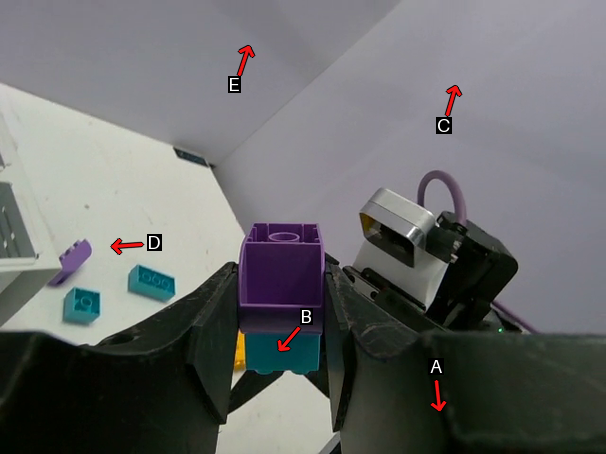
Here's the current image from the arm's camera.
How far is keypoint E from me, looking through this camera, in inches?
~28.6 inches
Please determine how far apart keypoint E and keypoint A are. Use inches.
~31.2 inches
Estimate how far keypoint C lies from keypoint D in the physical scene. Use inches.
~27.7 inches
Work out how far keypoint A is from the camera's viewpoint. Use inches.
~1.4 inches
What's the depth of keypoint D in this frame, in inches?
~21.2 inches
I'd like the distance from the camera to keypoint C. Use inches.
~29.6 inches
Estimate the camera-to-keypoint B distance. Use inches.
~6.1 inches
